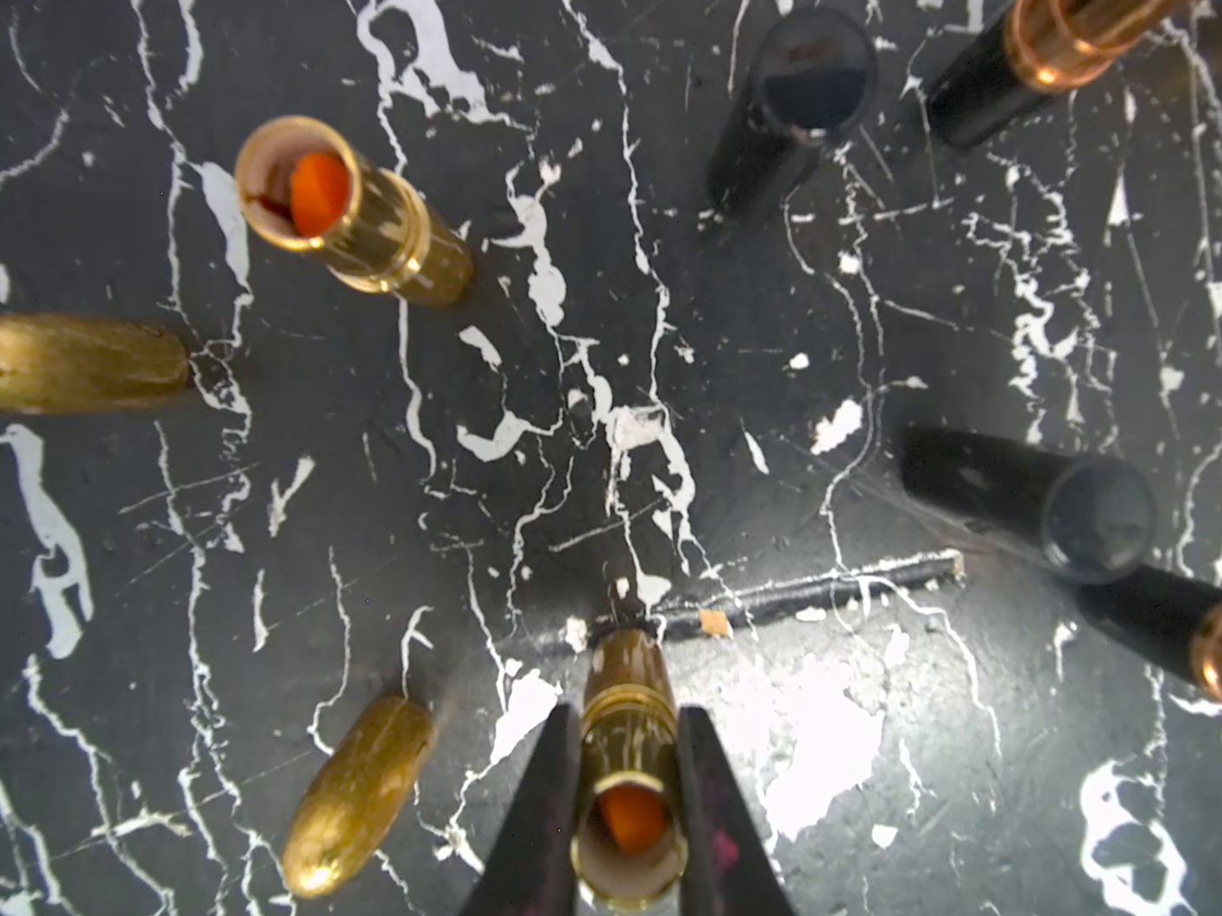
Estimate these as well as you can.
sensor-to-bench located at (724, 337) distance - 135 millimetres
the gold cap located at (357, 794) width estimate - 18 millimetres
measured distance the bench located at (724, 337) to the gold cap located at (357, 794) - 117 millimetres
